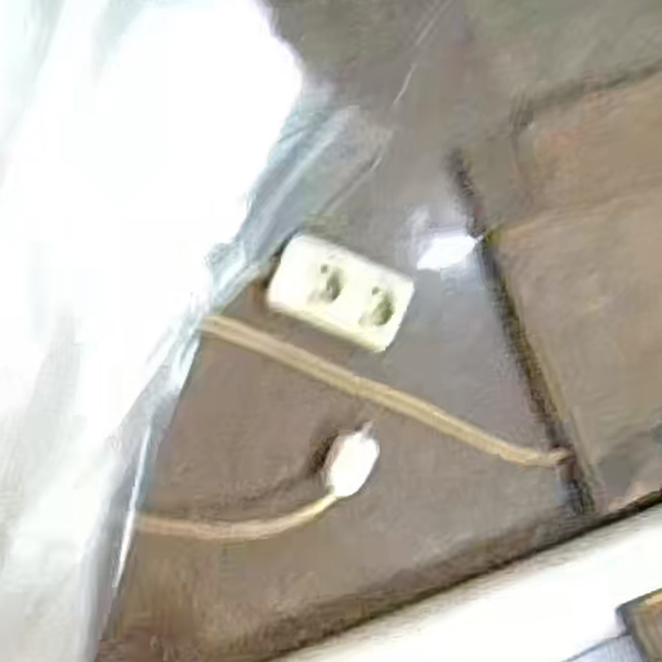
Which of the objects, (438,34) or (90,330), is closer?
(90,330)

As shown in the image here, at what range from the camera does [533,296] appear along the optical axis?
72.6 centimetres

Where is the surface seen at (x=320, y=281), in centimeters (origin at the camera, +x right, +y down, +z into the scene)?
(-0.9, -3.8, 70.5)

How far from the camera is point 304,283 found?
705 millimetres

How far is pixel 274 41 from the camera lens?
0.713m

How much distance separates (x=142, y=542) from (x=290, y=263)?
9.78 inches

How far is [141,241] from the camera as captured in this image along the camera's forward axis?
0.688 meters

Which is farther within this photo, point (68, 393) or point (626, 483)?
point (626, 483)

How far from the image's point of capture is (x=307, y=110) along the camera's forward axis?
0.726m

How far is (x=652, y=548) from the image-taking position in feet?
2.408

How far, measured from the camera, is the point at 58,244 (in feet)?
2.197

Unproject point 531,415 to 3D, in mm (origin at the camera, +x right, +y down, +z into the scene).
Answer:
(165, 70, 748)

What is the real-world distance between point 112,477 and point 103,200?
0.212m

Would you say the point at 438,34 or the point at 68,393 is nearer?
the point at 68,393

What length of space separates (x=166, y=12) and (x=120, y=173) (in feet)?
0.426

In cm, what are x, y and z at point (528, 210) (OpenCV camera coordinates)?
(15.6, -9.5, 72.1)

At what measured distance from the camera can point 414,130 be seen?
74.1 centimetres

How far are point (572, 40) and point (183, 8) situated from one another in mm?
313

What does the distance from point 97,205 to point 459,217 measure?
28.5cm

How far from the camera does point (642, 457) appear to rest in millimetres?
745

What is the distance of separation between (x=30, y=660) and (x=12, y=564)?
7.6 centimetres
